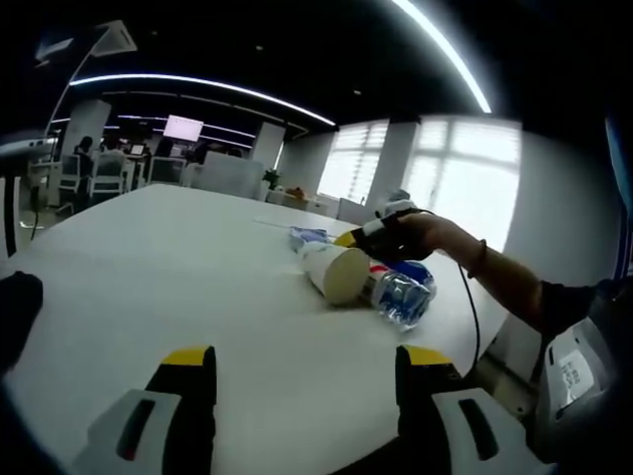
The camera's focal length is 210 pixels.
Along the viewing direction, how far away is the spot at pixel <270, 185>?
3.739 metres

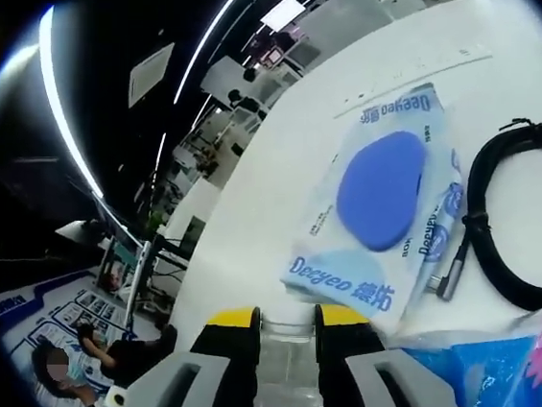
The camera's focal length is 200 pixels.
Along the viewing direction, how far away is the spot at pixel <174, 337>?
0.427 metres

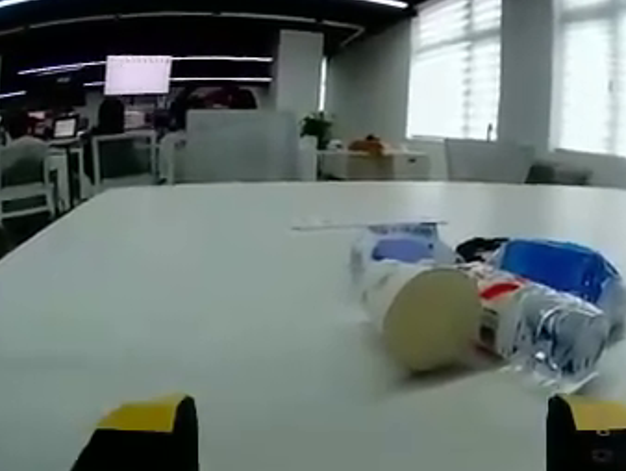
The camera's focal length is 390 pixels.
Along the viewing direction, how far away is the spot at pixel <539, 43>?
2.484 metres

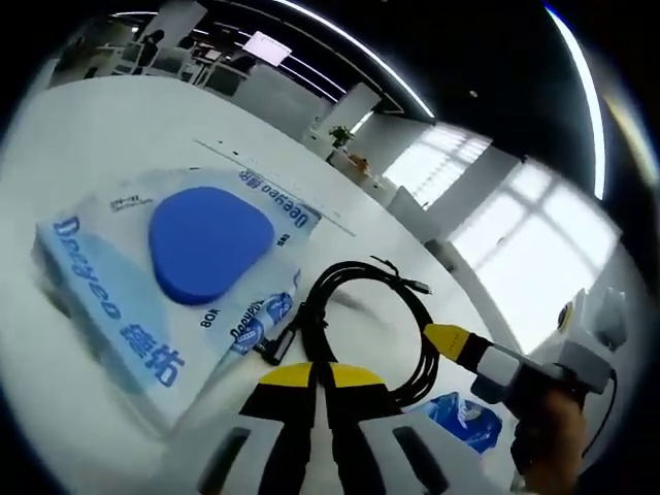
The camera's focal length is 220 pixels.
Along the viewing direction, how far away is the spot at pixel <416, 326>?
0.280 metres

